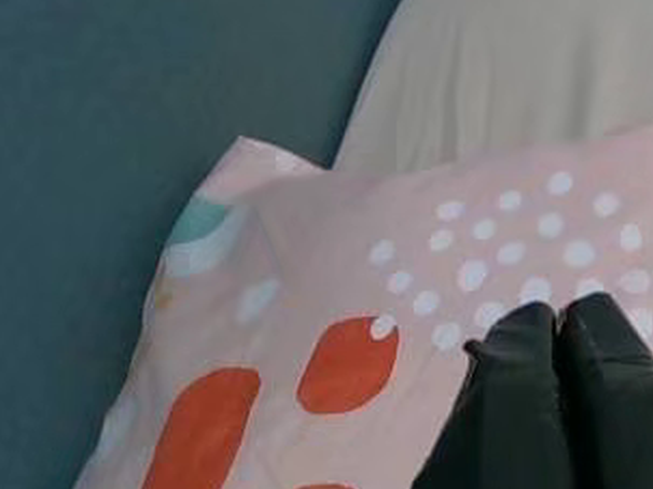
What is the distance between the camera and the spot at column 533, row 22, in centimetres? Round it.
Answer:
77cm
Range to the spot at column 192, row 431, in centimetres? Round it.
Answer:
37cm
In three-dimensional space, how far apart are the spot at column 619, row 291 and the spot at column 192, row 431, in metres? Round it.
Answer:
0.19m
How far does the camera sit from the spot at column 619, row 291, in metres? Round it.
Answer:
0.35m
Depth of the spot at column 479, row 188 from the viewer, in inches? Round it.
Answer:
16in
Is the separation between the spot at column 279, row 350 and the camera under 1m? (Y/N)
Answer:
Y
